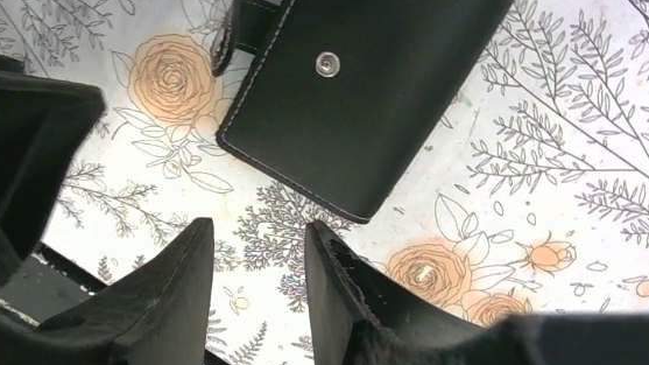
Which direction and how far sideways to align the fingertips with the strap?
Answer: About 0.3 cm to the left.
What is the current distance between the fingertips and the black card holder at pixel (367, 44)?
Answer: 7.9 cm in a straight line.
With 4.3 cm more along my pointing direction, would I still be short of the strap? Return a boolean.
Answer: true
